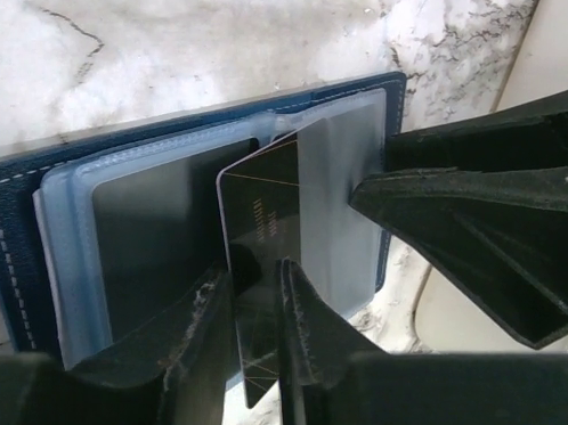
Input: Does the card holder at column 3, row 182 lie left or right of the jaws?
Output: Left
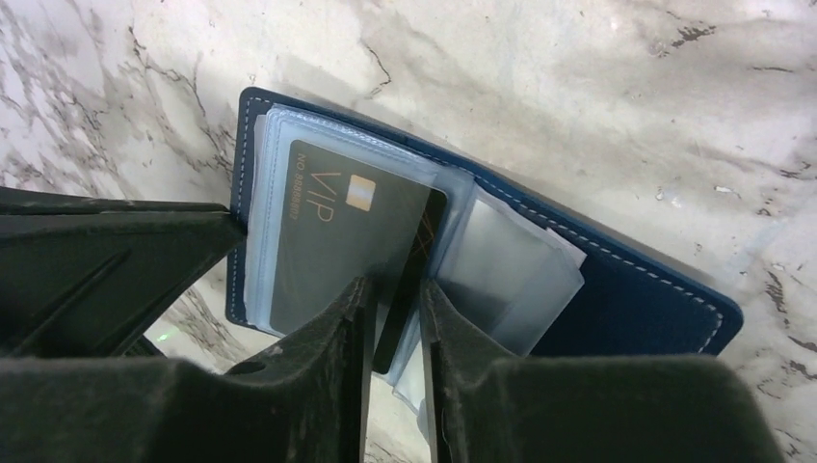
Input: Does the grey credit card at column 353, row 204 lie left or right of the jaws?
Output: Left
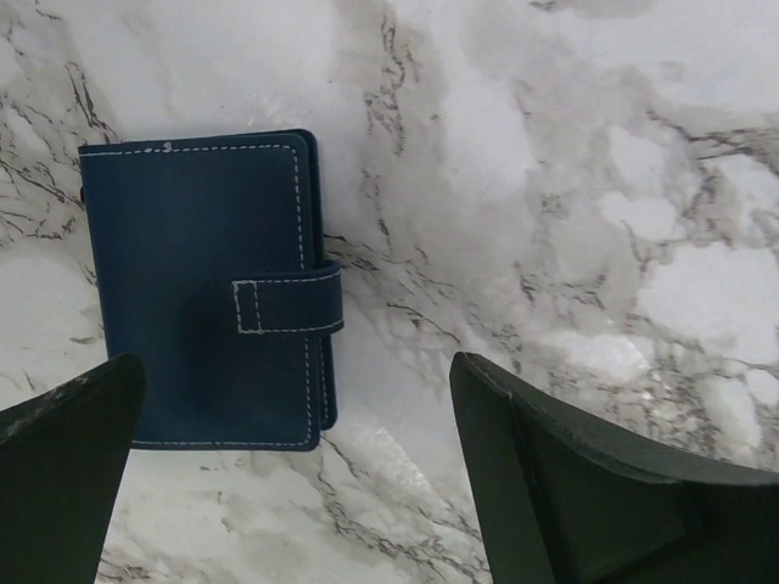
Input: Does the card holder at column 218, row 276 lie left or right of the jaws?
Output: Left
